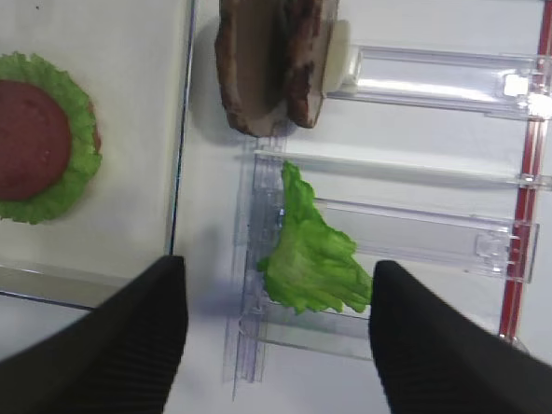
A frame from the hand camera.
the surface at <236, 27> camera distance: 216mm
the surface at <368, 170> depth (from camera): 303mm
sensor-to-surface at <285, 334> distance: 324mm
direct distance the surface at <285, 334>–the surface at <253, 143>: 136mm
the surface at <8, 29> camera depth: 330mm
depth at the surface at <195, 114>: 318mm
the surface at <253, 143> z distance from camera: 314mm
